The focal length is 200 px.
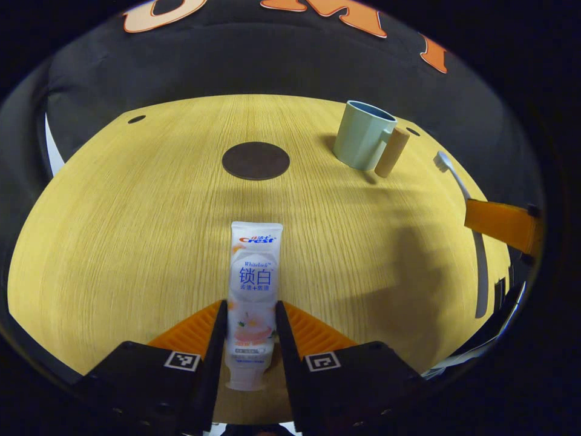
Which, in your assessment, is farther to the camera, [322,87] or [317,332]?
[322,87]

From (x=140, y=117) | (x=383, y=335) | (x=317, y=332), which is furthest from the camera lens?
(x=140, y=117)

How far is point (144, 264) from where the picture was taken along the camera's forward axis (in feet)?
0.480

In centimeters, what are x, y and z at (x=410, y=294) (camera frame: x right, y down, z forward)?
(14.0, 9.3, 17.2)

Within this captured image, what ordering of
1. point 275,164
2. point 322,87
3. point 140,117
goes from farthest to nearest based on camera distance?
1. point 322,87
2. point 140,117
3. point 275,164

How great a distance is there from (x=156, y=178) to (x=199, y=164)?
6.7 cm

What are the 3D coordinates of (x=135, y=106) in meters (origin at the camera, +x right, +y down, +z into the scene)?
(-0.479, -0.437, 0.377)

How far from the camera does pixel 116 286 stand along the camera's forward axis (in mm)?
124

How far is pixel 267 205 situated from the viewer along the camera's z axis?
213mm

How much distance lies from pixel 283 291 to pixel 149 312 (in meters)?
0.127

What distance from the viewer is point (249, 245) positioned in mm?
130

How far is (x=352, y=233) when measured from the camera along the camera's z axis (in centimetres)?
20.8

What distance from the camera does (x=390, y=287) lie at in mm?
175

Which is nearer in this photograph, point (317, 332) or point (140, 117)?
point (317, 332)

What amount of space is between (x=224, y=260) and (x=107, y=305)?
0.143 m

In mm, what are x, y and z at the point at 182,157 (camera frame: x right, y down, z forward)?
(-162, -110, 251)

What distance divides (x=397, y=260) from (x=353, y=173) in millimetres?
153

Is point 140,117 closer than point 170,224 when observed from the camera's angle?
No

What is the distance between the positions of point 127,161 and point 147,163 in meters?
0.056

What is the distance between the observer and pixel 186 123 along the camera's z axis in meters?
0.324

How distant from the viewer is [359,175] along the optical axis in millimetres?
274

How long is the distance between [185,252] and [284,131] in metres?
0.289

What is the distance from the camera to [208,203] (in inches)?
8.04
